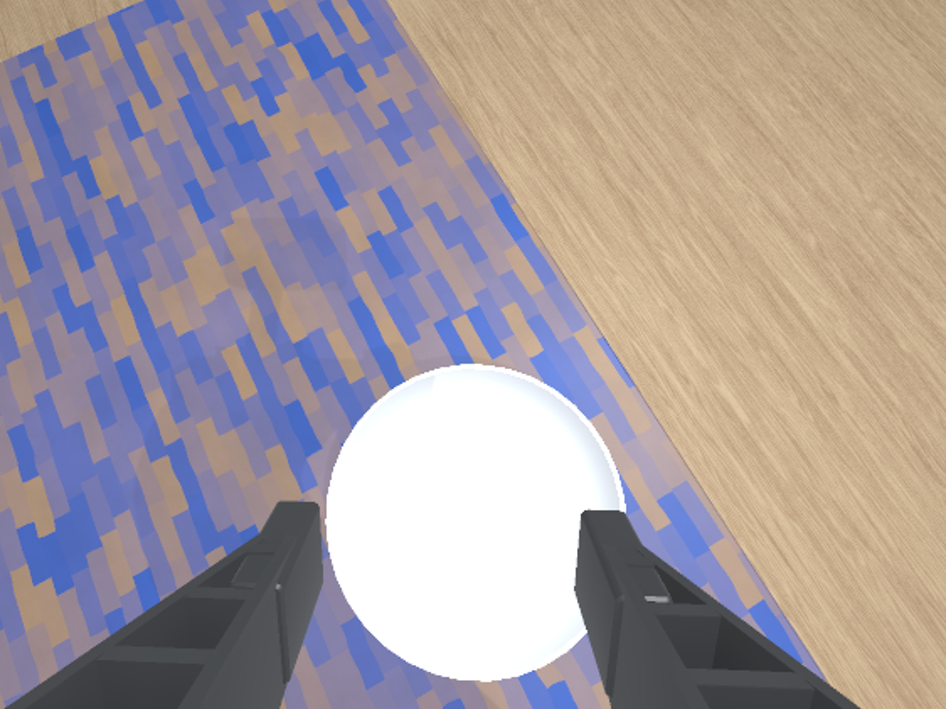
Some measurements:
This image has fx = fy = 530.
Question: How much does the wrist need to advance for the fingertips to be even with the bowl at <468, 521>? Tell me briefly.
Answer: 240 millimetres.

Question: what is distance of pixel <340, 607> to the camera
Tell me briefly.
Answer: Pixel <340, 607> sits about 371 millimetres away.

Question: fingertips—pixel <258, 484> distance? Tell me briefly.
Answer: 324 millimetres away.

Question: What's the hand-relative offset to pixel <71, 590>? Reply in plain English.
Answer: 273 millimetres left, 205 millimetres down and 217 millimetres forward from the fingertips.

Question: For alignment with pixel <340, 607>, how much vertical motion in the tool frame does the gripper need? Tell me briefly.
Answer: Shift 210 millimetres down to line up.

